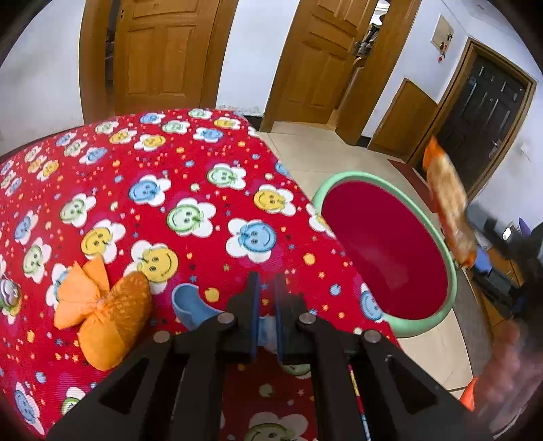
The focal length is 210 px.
Question: How far into the scene is pixel <199, 275>, counting from the camera, in m? Just the number.
Answer: 0.125

Question: Compute the depth of pixel <337, 305> in camera coordinates. Answer in m. Just the number.
Answer: 0.133

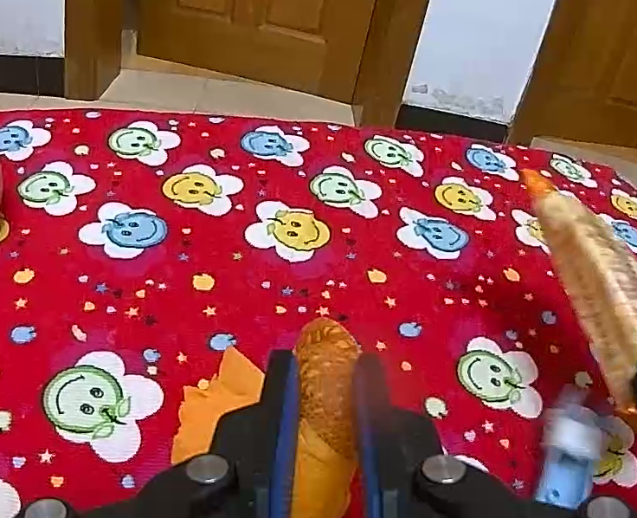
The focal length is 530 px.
Question: How far into the scene is pixel <566, 141>, counting from the camera, in m? Just the number.
Answer: 1.847

Question: Compute the depth of pixel <569, 468> in camera coordinates. Answer in m. Just the number.
Answer: 0.154

